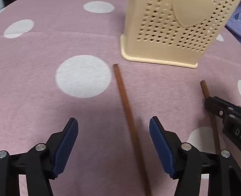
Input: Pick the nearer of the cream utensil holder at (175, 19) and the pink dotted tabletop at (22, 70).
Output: the cream utensil holder
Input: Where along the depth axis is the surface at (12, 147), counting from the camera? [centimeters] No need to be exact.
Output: 11 centimetres
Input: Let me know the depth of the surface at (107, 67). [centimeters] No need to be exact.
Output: 19 centimetres
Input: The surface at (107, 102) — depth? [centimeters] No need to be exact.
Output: 16 centimetres
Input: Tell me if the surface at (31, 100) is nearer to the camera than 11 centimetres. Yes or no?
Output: no
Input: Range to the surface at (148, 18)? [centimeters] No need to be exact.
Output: 14 centimetres
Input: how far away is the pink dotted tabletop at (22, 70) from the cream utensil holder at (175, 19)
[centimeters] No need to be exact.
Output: 21 centimetres
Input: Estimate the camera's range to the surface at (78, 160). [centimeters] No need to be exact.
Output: 12 centimetres
